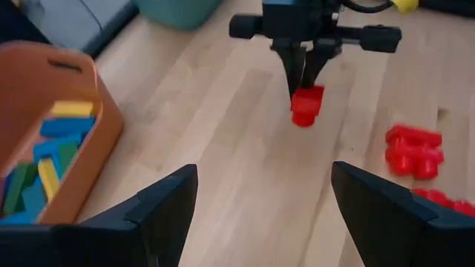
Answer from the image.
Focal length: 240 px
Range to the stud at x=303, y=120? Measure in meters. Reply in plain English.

That's 0.286 m.

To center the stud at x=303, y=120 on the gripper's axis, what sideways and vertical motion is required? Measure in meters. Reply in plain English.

The gripper should go 0.066 m right and 0.025 m down.

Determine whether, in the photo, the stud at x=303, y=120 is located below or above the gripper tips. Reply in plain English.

In the photo, the stud at x=303, y=120 is above the gripper tips.

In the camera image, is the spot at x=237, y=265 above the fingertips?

No.

